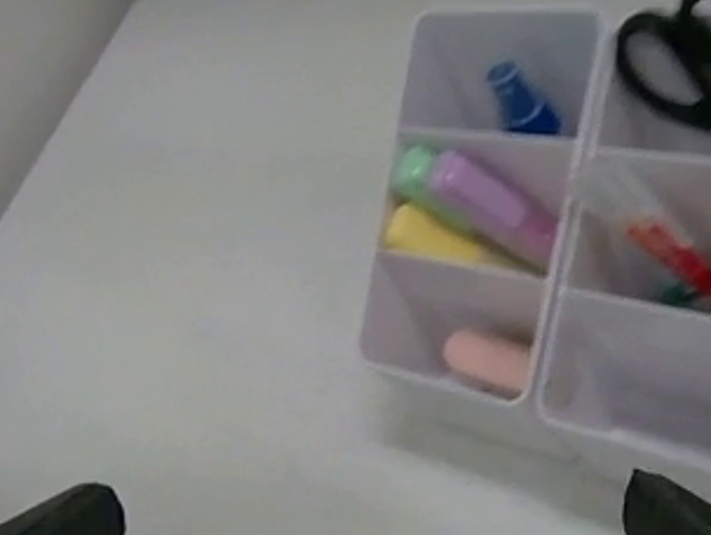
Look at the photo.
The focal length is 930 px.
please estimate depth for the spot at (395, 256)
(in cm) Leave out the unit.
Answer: 41.7
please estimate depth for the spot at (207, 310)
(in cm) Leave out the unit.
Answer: 60.6
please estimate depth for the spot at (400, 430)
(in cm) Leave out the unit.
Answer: 47.7
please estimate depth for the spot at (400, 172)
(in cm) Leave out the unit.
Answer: 42.0
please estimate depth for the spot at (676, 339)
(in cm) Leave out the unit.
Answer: 34.3
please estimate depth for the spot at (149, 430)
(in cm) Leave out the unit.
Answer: 57.7
